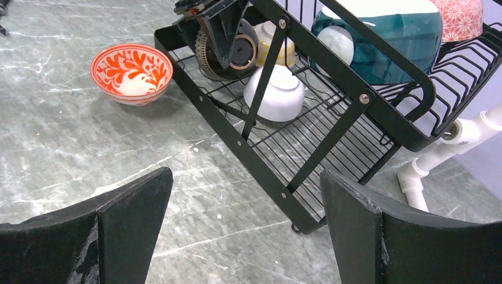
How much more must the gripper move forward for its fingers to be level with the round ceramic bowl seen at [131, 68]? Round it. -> approx. 29 centimetres
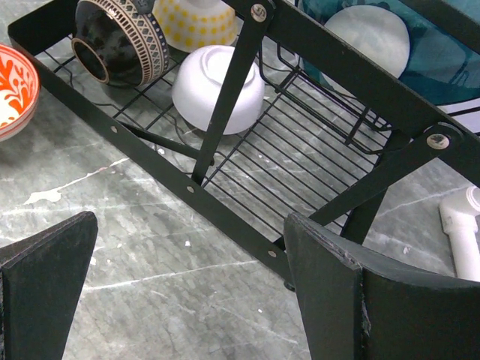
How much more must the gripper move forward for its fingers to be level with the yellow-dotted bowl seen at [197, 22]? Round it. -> approx. 32 centimetres
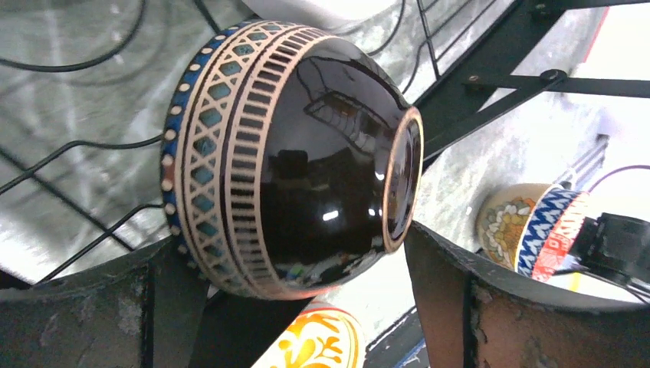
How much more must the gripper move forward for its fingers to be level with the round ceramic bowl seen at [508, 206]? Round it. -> approx. 13 centimetres
